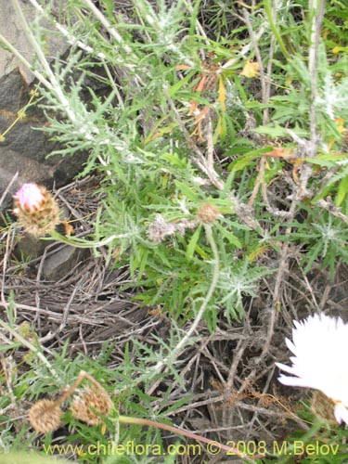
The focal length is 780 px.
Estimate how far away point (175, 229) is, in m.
0.444
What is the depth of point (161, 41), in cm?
45.0
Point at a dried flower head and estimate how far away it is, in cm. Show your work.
Pixel: (36, 209)
Opposite edges: (23, 185), (48, 232)
Apparent size = √((48 − 23)² + (232 − 185)²) = 53 px
Actual size ≈ 2.8 cm
Depth = focal length × actual size / apparent size = 780 × 2.8 / 53 = 41.2 cm
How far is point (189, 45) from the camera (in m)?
0.456
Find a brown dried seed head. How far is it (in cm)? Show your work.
Pixel: (90, 406)
Opposite edges: (72, 414), (109, 398)
Apparent size = √((109 − 72)² + (414 − 398)²) = 40 px
Actual size ≈ 2.2 cm
Depth = focal length × actual size / apparent size = 780 × 2.2 / 40 = 42.9 cm
